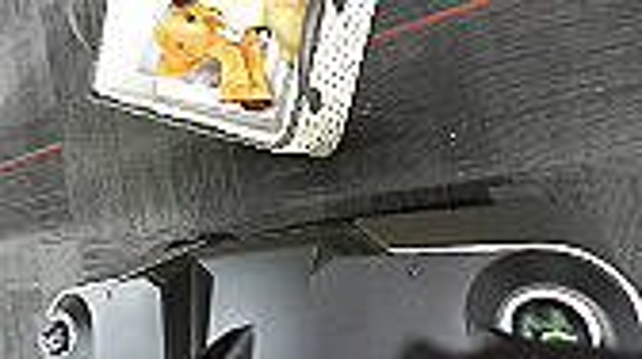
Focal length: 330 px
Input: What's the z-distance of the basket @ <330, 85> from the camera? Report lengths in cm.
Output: 47.5 centimeters.
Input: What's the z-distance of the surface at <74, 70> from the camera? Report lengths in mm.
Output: 827 millimeters.
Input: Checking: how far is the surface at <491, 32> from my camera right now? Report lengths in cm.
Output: 47.1 centimeters.
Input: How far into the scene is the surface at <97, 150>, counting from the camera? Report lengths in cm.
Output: 80.8 centimeters.
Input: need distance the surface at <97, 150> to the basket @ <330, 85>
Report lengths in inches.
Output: 25.4 inches.
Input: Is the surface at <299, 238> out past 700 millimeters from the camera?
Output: No.
